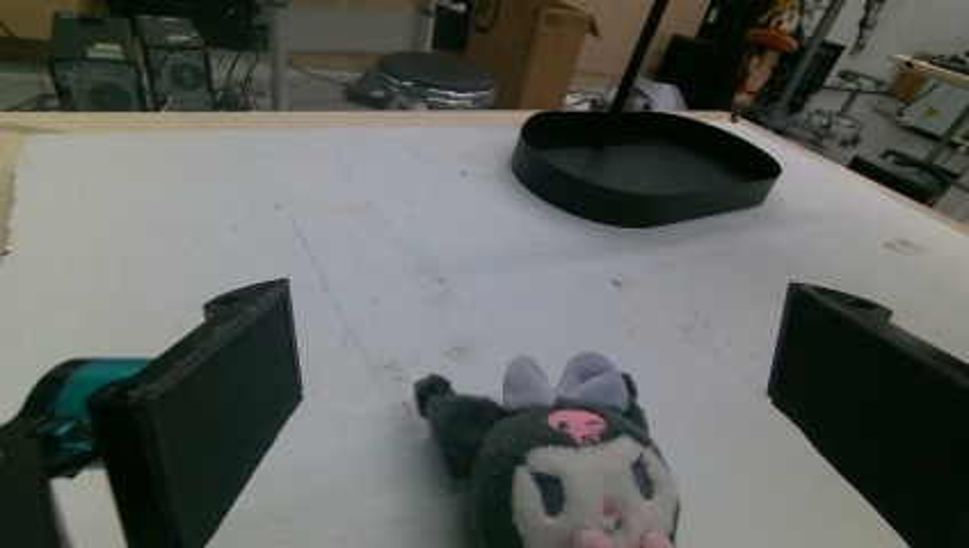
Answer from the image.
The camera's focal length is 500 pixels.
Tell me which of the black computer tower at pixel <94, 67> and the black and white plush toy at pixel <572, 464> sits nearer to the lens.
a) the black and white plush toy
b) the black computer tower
a)
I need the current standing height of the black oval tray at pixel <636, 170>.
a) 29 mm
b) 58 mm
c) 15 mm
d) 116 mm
a)
